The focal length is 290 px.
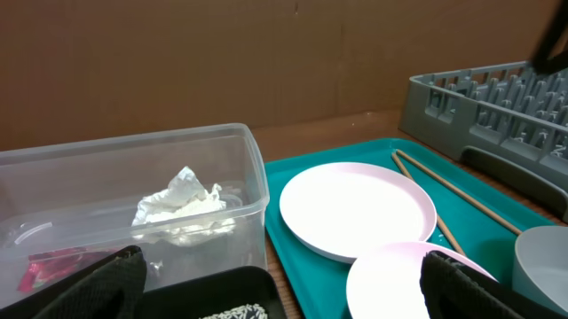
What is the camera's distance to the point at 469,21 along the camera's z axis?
25.71 inches

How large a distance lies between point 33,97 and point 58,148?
0.233 meters

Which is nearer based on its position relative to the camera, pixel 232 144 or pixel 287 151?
pixel 232 144

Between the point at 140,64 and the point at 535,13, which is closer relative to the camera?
the point at 140,64

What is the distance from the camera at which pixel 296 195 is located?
0.384 meters

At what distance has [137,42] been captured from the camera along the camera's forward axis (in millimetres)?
486

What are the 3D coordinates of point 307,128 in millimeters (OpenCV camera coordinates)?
(47, -70, 614)

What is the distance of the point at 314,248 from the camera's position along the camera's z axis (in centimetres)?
29.9

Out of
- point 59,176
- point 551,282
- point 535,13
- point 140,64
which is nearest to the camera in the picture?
point 551,282

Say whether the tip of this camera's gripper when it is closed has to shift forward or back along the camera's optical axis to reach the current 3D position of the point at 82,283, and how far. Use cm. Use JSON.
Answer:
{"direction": "back", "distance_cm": 2.8}

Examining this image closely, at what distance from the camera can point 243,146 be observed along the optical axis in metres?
0.360

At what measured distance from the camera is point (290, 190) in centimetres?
38.6

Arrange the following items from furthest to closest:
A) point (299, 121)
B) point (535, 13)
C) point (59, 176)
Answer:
point (535, 13) > point (299, 121) > point (59, 176)

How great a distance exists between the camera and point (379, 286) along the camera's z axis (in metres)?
0.250

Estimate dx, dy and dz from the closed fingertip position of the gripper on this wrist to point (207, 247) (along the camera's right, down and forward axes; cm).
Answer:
(-6.2, 3.6, 13.5)

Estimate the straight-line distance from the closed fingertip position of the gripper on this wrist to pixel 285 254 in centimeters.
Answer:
22.4

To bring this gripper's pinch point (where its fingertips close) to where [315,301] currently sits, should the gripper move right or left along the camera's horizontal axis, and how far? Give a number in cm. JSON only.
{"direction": "right", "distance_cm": 2.9}

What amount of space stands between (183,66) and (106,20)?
13.2 cm

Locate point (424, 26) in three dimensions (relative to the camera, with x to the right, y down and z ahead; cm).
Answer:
(30.4, -29.4, 62.4)

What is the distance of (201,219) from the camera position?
216mm

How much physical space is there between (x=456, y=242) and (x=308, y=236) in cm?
16.1

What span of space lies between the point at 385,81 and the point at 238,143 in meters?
0.441

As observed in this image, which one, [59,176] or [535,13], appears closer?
[59,176]

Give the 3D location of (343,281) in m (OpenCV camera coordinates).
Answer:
(0.056, 0.118, 0.281)

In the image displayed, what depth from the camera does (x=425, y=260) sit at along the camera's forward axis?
0.094 meters

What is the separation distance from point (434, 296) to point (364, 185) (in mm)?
327

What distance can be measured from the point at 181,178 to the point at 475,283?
0.261 meters
